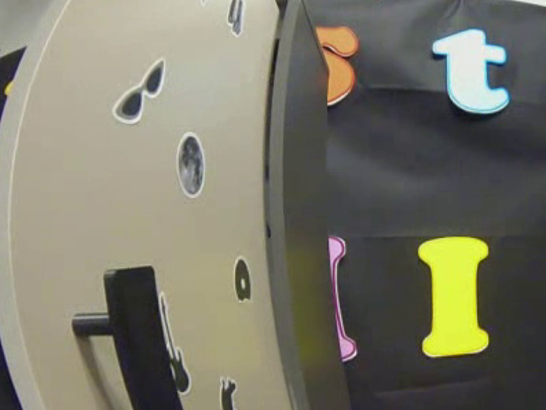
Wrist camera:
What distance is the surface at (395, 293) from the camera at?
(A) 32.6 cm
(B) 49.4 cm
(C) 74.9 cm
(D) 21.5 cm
C
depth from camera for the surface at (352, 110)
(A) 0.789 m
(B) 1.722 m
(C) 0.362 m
A
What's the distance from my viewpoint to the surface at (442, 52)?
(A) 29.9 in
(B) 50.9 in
A
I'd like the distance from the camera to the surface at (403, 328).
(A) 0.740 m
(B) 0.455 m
A
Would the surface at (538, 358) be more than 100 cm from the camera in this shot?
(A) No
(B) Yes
A
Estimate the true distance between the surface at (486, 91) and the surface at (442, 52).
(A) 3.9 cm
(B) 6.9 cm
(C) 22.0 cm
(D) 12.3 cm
D
